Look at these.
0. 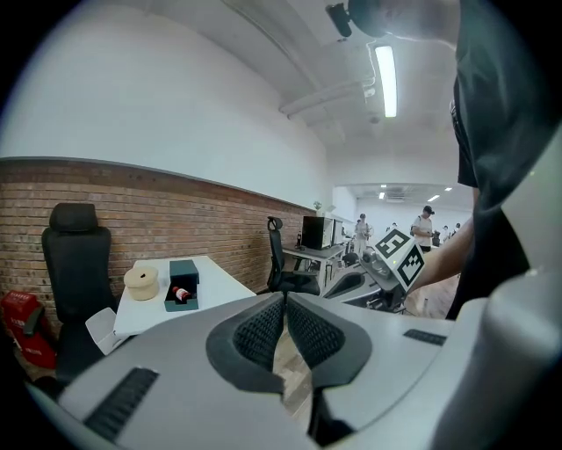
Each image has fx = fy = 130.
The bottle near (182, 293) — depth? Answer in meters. 0.44
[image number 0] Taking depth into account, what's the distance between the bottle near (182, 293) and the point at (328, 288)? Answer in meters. 0.58
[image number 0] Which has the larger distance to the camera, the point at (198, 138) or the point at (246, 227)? point at (246, 227)
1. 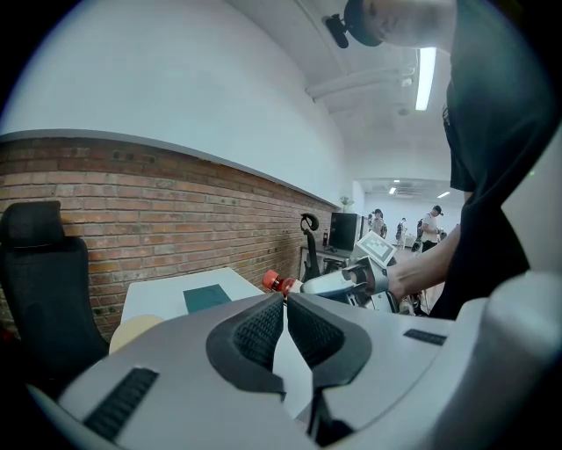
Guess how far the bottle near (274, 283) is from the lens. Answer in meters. 0.22
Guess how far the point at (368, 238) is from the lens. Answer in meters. 0.23
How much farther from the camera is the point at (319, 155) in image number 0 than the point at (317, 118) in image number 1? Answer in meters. 1.18
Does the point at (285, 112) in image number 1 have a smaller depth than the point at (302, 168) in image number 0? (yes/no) Yes.
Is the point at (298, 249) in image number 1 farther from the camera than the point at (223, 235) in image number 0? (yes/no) Yes.
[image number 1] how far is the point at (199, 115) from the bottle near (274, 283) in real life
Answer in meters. 0.88
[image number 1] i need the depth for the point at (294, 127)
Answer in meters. 1.19
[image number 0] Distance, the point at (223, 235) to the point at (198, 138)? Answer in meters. 0.96
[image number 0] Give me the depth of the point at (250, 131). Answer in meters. 1.33
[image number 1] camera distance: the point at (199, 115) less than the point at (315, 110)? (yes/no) Yes.
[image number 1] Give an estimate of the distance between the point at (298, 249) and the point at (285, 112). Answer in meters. 1.55
